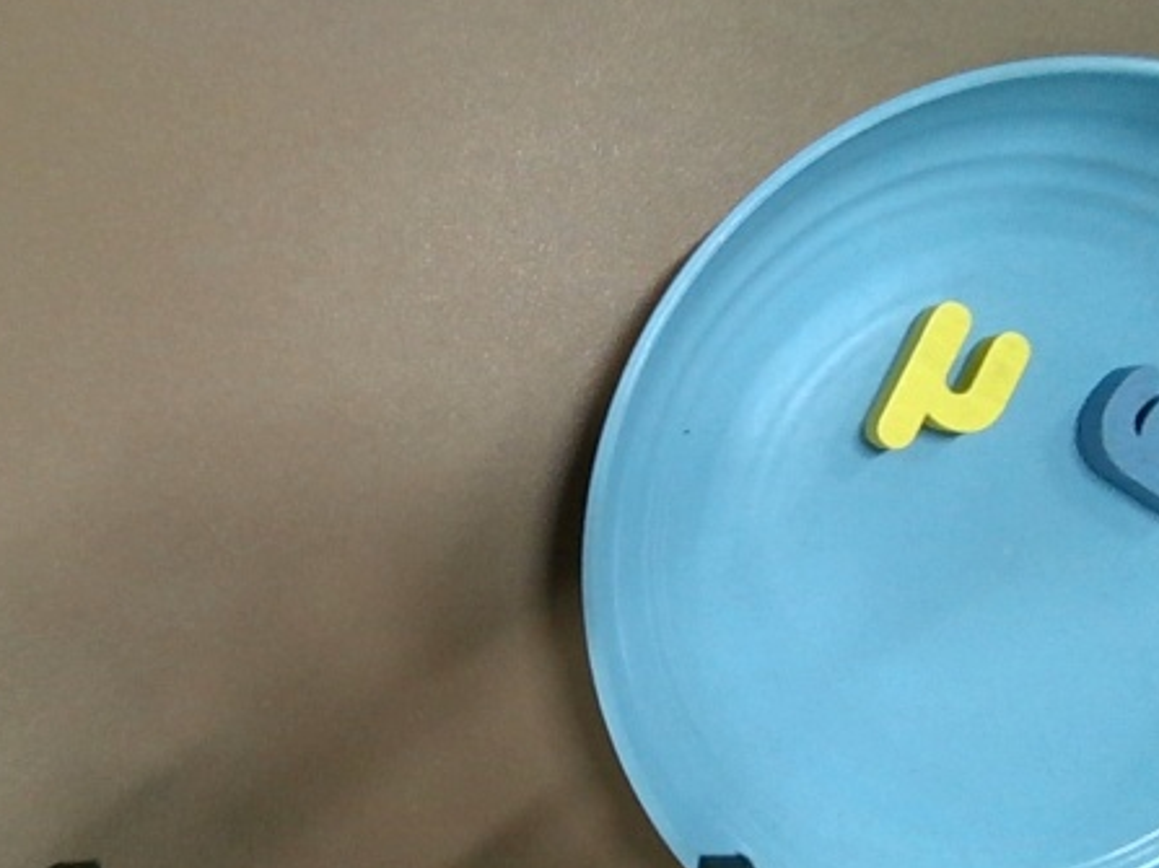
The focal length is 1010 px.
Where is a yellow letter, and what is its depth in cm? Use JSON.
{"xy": [916, 397], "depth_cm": 20.8}
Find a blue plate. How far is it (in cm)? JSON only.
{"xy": [973, 695], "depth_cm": 22.2}
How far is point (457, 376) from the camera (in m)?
0.216
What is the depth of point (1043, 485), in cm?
21.8
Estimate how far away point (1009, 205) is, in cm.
21.0
